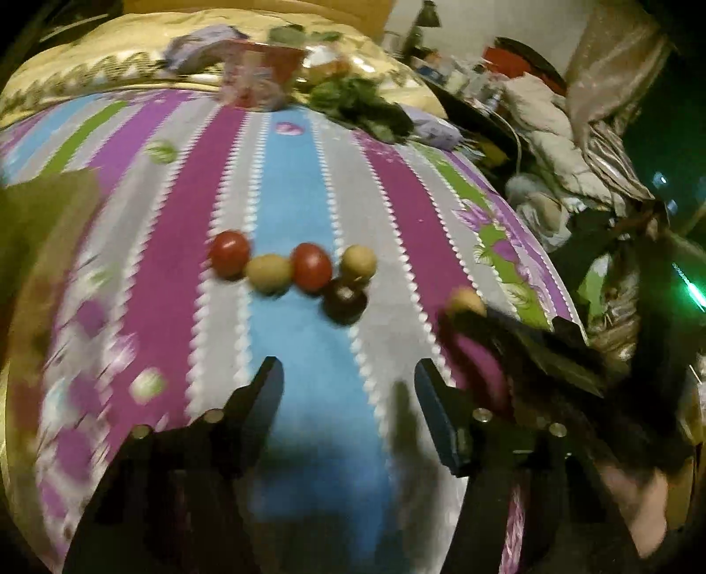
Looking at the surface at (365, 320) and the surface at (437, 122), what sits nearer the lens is the surface at (365, 320).
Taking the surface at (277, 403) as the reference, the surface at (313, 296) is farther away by 5.9 cm.
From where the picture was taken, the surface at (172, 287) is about 12.6 cm away.
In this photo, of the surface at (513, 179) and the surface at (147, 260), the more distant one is the surface at (513, 179).
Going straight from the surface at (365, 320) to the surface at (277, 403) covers 8.0 cm.
